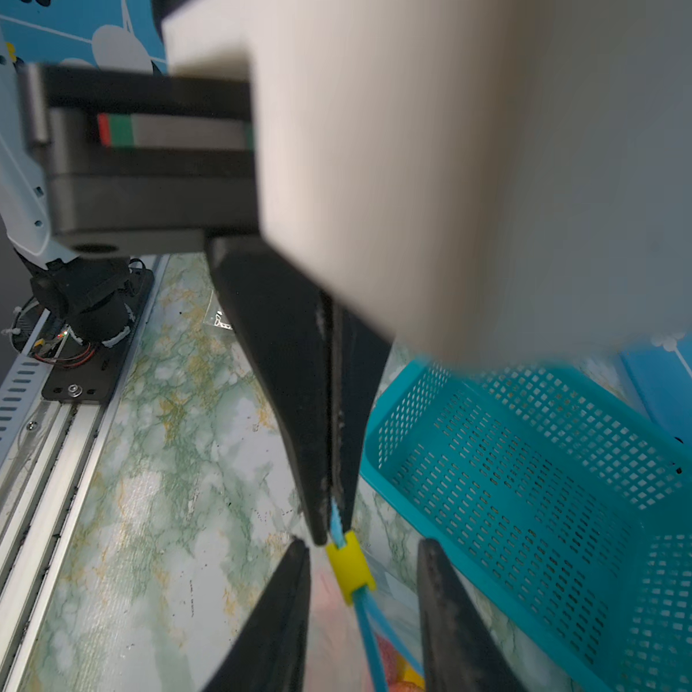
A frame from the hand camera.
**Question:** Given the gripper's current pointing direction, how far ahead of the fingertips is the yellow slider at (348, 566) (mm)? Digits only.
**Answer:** 7

